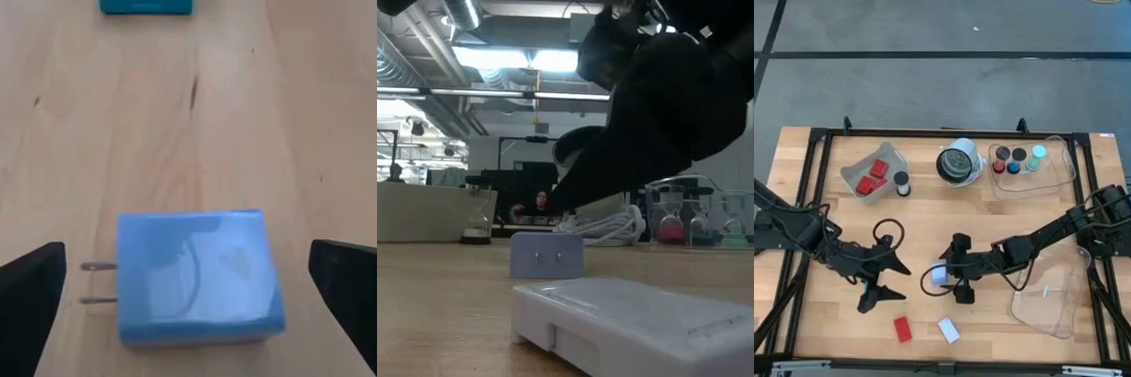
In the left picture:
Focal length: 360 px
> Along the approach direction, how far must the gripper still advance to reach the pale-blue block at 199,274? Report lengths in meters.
0.010
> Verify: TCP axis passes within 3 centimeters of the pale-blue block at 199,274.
Yes
